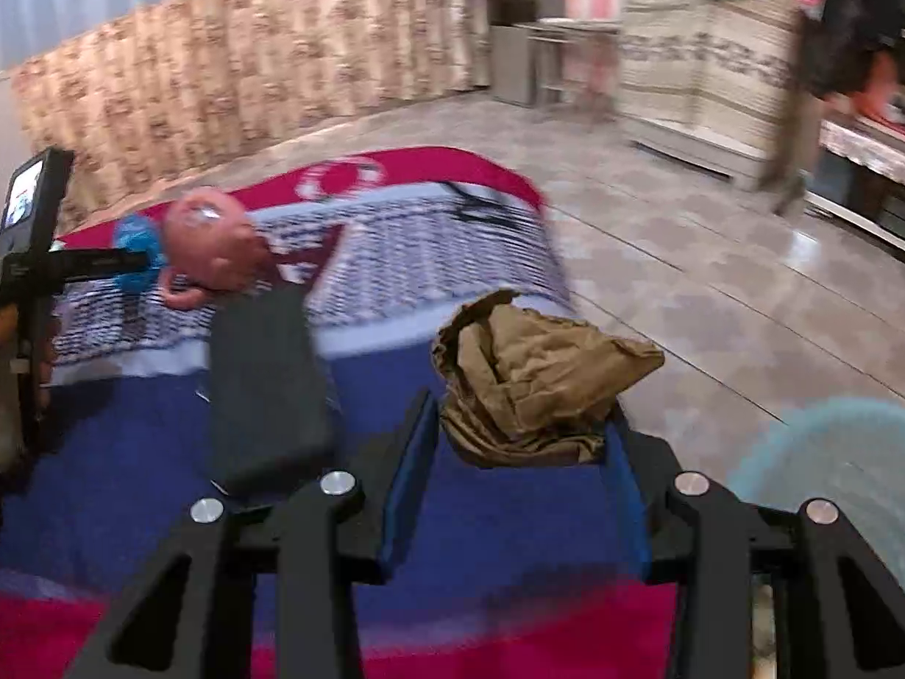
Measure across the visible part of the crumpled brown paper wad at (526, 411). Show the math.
Actual span ≈ 4.1 cm
Endpoints: (506, 466), (562, 317)
Span in pixels = √((562 - 506)² + (466 - 317)²) = 159 px
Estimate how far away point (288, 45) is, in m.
1.96
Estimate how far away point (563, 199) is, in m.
1.57
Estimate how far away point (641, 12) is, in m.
1.66
